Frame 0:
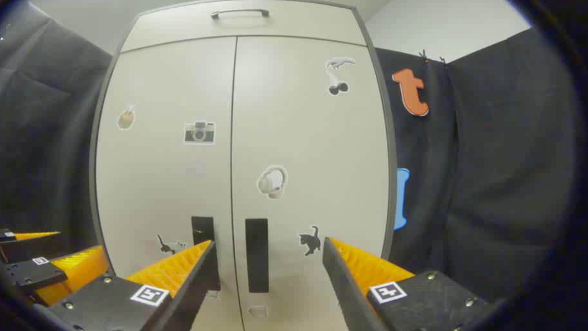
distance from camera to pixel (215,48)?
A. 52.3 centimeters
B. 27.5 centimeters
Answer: B
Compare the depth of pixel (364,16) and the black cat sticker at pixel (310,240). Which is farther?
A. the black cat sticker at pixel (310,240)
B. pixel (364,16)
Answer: B
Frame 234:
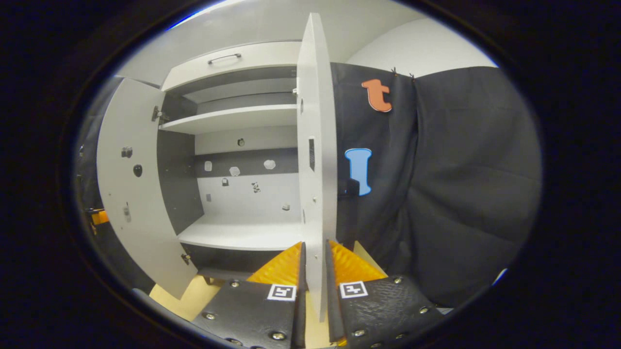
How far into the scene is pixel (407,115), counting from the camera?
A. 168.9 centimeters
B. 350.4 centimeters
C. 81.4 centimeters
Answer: C
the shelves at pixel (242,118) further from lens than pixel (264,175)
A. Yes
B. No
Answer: B
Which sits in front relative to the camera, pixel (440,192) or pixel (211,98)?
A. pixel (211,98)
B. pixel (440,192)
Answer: A
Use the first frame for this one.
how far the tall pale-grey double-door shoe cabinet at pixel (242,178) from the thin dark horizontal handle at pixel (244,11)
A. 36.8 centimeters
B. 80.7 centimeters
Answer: A
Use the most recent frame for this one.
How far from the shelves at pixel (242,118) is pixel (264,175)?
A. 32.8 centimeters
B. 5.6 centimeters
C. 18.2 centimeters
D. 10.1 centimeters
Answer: A
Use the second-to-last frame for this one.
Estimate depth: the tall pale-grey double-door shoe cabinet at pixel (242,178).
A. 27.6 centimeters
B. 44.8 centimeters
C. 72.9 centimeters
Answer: A
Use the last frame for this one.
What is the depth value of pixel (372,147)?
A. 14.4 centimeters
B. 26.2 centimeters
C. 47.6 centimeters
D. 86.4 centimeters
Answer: D
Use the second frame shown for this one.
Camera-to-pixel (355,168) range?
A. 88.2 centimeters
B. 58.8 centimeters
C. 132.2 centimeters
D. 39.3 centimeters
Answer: A
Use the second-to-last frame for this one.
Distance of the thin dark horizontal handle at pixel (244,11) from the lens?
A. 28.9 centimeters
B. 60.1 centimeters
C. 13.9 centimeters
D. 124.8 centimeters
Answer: A
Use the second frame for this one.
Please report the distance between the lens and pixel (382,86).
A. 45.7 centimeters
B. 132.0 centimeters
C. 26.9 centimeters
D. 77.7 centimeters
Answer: D
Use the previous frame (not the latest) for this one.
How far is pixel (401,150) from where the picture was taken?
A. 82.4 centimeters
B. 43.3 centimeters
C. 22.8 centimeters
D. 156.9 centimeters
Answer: A
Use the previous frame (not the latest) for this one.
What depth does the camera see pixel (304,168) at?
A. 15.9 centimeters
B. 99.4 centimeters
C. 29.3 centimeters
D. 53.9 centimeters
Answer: C
